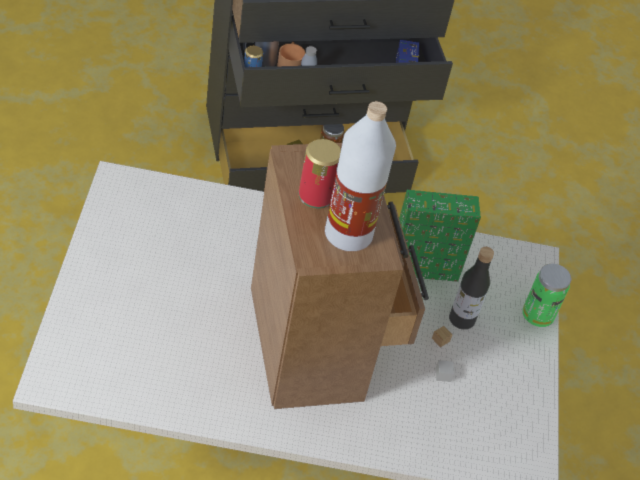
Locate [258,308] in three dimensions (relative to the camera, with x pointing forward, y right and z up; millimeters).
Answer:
(2505, -130, -145)

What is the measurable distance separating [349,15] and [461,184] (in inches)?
35.00

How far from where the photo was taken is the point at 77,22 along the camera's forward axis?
4394 mm

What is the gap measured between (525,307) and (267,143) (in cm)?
168.2

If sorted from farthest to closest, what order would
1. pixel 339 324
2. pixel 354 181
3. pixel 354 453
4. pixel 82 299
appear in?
pixel 82 299, pixel 354 453, pixel 339 324, pixel 354 181

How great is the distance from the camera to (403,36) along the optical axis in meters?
3.573

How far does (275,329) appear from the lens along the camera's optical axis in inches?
91.21

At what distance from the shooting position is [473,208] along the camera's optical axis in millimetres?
2531

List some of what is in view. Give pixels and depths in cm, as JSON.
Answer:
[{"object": "block", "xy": [442, 336], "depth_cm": 254.3}, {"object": "box", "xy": [440, 231], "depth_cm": 255.2}]

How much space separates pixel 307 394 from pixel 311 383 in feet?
0.130

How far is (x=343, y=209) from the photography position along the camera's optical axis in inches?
80.90

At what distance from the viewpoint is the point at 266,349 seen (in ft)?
7.984

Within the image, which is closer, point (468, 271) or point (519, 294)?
point (468, 271)

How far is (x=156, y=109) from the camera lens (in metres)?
4.153

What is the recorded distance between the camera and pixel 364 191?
2008 mm

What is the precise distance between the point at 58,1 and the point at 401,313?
2.664 meters

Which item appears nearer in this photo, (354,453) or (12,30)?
(354,453)

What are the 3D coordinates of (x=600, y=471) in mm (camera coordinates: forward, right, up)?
(3433, 811, -669)
